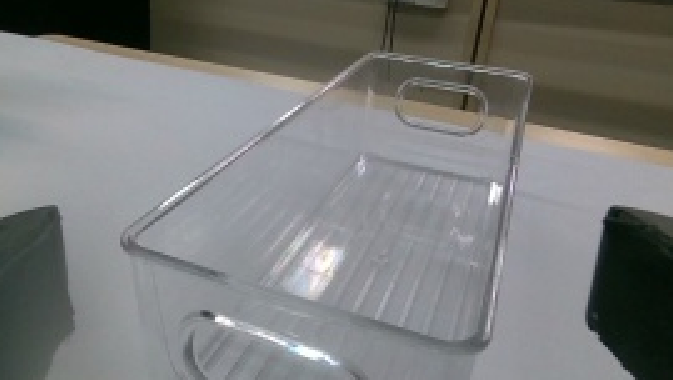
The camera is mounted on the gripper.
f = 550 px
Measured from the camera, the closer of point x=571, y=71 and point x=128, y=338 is point x=128, y=338.
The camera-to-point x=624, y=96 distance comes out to 144 centimeters.
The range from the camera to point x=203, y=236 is 19 centimeters.
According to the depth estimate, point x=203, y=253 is 19 centimeters from the camera.
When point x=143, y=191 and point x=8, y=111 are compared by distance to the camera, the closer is point x=143, y=191.
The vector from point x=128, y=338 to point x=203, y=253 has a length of 6 centimeters.
